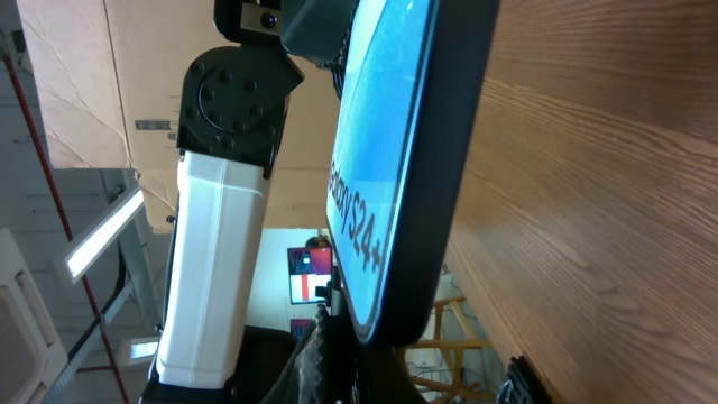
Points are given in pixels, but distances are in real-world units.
Work out how far point column 665, row 136 is from point column 305, row 284. Say it as you would aloud.
Answer:
Two hundred seventy-one centimetres.
Which of these two is further from the camera: point column 305, row 284, point column 499, row 49?
Answer:
Point column 305, row 284.
From where the camera stands, is point column 321, row 348 or point column 665, row 136 closer?
Answer:
Point column 321, row 348.
